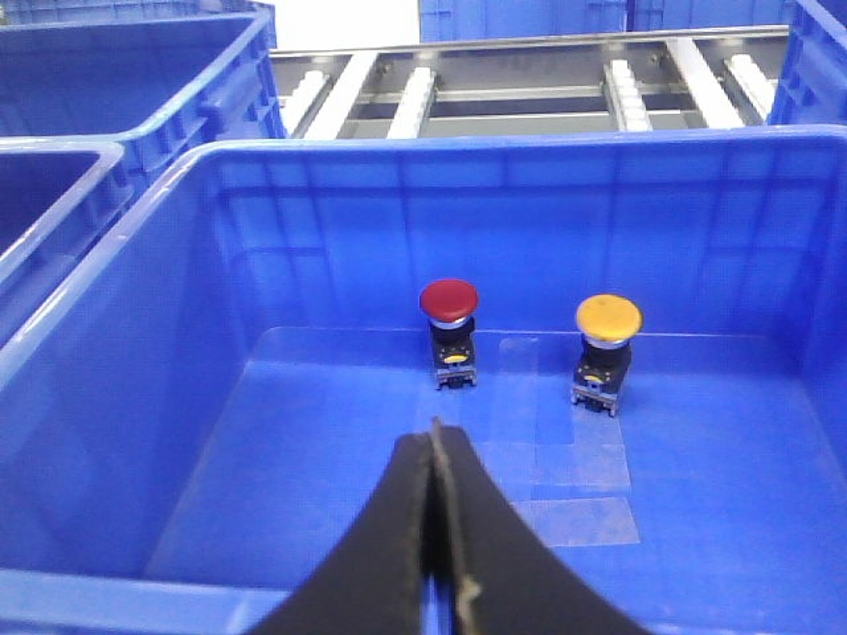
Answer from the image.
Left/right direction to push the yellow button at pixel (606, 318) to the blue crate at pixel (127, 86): left.
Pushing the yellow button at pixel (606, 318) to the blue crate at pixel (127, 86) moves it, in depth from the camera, farther
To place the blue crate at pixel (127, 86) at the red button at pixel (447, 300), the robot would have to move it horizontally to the right in the image.
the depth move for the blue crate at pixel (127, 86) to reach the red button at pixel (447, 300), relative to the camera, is closer
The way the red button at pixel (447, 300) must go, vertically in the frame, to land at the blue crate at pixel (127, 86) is up.
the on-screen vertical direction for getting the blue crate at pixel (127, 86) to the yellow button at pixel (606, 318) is down
